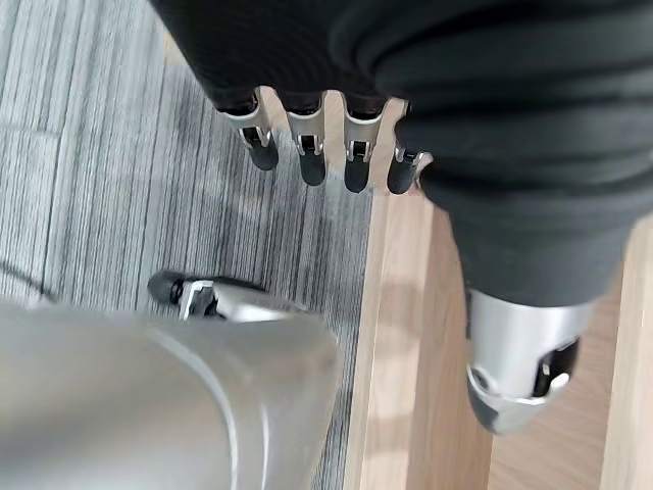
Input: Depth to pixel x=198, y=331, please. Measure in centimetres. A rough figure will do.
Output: around 12 centimetres
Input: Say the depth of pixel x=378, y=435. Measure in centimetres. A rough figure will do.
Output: around 57 centimetres
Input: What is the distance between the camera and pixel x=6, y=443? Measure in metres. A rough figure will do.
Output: around 0.06 metres
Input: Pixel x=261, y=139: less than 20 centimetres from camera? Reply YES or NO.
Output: YES
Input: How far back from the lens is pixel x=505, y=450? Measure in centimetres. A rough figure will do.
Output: around 61 centimetres
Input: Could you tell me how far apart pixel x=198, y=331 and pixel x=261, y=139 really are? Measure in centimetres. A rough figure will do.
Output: around 10 centimetres
